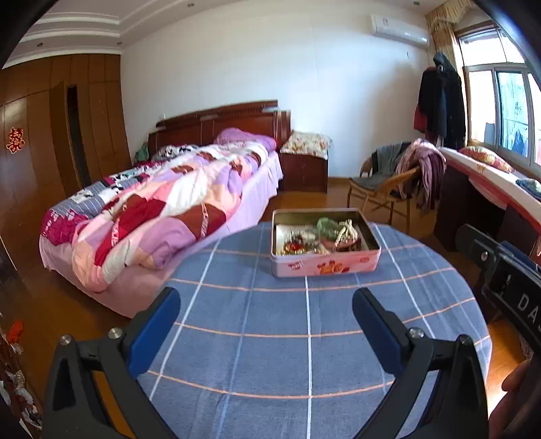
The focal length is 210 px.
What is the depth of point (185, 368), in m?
0.21
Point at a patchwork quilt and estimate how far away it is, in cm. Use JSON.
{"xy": [162, 209], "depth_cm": 83.4}
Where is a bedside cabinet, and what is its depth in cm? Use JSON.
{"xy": [304, 169], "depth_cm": 212.5}
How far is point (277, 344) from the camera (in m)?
0.24
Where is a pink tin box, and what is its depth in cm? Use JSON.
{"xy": [326, 265], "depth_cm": 34.0}
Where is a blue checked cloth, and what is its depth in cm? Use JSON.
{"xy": [304, 338], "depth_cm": 24.8}
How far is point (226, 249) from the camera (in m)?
0.42
